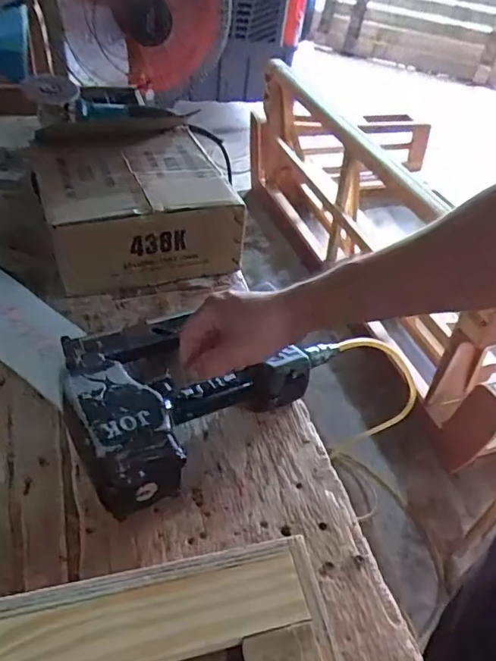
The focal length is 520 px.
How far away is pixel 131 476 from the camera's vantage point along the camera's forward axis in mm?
418

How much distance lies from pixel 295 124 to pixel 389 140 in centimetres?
56.5

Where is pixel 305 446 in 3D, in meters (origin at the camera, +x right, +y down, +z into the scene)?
(0.059, 0.118, 0.534)

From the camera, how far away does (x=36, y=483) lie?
47.9 centimetres

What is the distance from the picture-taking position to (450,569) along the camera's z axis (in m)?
1.23

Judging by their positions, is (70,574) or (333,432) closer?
(70,574)

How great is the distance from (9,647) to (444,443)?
1.26m

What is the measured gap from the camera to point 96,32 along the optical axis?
1.32m

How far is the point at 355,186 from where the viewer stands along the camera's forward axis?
5.806 feet

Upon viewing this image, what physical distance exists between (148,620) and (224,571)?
0.06 m

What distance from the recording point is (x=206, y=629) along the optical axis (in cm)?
32.3

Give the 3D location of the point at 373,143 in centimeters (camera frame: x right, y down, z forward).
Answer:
(59.7, -88.9, 248.5)

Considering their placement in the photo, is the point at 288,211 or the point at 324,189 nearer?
the point at 288,211

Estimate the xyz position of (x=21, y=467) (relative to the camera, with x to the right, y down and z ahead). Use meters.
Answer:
(-0.211, 0.128, 0.488)

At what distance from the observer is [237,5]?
7.688 ft

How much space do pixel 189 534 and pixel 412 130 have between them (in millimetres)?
2564

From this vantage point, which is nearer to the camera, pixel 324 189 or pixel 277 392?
pixel 277 392

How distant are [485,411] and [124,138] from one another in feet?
3.60

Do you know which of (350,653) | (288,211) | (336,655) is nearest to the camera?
(336,655)

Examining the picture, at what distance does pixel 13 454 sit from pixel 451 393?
1230mm

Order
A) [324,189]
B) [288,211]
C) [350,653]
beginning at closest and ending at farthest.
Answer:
[350,653], [288,211], [324,189]

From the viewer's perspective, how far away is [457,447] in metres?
1.37

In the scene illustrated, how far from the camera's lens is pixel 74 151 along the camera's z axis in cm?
70.8
